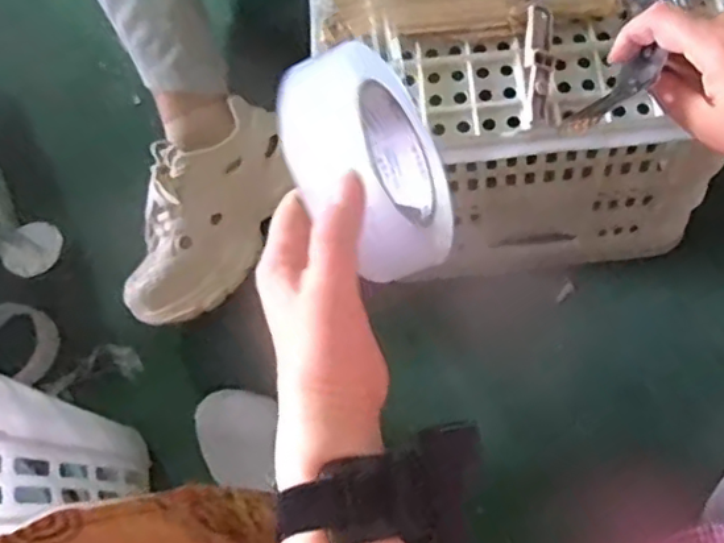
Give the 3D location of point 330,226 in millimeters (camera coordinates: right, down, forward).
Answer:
(-11, -21, 330)

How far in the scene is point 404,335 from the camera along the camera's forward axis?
31.42 inches

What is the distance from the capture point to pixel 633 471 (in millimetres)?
784

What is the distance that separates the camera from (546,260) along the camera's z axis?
2.517ft

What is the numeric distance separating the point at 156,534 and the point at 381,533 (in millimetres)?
112

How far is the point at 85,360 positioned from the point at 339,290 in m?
0.599

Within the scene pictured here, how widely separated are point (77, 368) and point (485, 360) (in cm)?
43.5

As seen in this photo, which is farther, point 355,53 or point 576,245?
point 576,245

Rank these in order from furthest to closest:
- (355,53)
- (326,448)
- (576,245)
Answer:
(576,245), (355,53), (326,448)

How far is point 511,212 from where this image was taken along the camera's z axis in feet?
2.471

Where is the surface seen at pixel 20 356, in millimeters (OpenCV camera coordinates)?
(-338, 81, 834)

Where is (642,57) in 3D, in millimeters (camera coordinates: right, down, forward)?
(160, -122, 391)

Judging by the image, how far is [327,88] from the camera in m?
0.344

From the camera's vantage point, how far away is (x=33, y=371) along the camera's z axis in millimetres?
839

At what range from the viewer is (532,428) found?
802mm

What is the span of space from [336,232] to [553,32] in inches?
13.03

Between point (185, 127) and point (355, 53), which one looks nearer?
point (355, 53)

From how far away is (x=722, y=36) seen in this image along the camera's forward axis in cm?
33.9

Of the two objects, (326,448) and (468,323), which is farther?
(468,323)

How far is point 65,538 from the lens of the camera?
0.352 m

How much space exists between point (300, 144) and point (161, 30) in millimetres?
495

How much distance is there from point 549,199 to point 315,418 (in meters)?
0.486

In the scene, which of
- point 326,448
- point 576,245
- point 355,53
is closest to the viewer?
point 326,448
